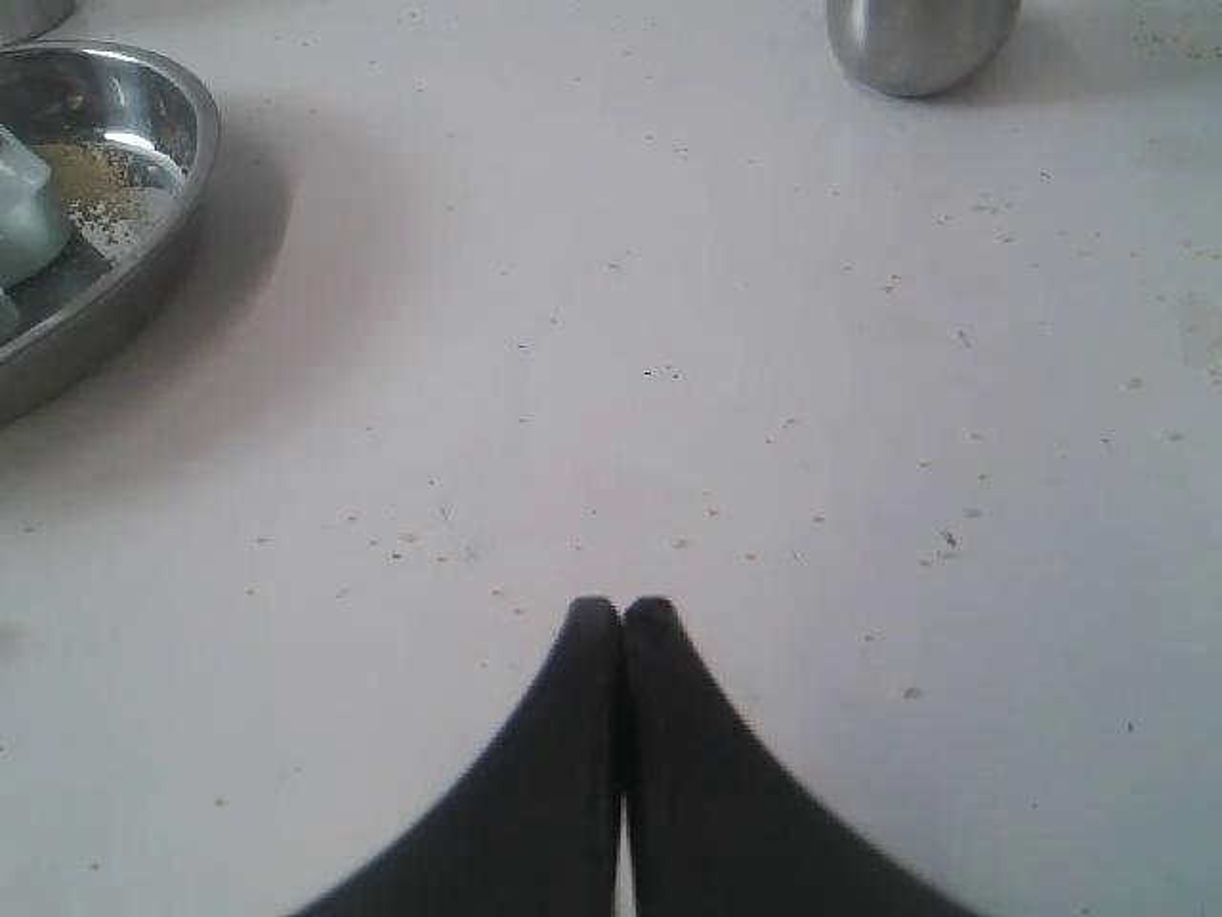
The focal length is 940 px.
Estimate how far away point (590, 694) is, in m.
0.09
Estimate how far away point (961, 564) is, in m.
0.25
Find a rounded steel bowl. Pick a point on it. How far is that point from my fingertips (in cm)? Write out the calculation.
Where the fingertips would meet: at (620, 666), depth: about 12.0 cm
Rounded steel bowl: at (909, 48), depth: about 37.8 cm
Forward = object depth - fingertip depth = 37.8 - 12.0 = 25.8 cm
Right of the fingertips: about 11.9 cm
Down from the fingertips: about -17.8 cm
Straight-line distance = sqrt(forward^2 + right^2 + down^2) = sqrt(25.8^2 + 11.9^2 + (-17.8)^2) = 33.5 cm
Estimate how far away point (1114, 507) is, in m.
0.26
